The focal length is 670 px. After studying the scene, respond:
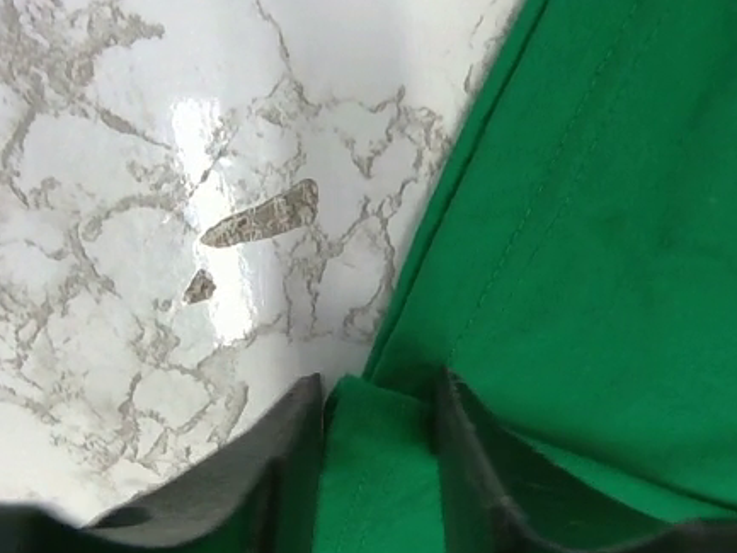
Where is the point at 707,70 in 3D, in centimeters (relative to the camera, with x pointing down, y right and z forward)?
(-4.0, 6.6, 12.9)

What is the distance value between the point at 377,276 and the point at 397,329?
13 millimetres

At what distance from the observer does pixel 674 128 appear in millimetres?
133

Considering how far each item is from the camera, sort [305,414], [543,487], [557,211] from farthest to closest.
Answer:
[557,211] > [305,414] > [543,487]

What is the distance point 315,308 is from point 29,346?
65 mm

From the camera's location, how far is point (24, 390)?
15.2 centimetres

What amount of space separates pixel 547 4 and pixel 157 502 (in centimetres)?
10.9

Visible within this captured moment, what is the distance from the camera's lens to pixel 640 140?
5.25 inches

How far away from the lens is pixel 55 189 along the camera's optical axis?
0.451ft

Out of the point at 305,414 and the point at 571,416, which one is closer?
the point at 305,414

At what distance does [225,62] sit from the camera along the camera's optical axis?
5.11 inches

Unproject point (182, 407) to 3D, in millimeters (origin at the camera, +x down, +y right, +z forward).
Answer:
(30, -43, 154)

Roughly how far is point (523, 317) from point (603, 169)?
0.035 m

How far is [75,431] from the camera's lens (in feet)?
0.512

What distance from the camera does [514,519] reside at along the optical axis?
0.071m

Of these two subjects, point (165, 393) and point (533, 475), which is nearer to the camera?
point (533, 475)

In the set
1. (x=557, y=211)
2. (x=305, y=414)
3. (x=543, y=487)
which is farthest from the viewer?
(x=557, y=211)

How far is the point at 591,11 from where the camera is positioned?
0.415 feet

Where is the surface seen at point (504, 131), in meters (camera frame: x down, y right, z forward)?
(-0.029, 0.027, 0.133)

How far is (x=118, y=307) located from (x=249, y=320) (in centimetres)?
2.8

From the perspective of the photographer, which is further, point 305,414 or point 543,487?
point 305,414

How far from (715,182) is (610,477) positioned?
7.2 cm

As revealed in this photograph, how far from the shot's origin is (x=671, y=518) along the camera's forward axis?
6.30 inches
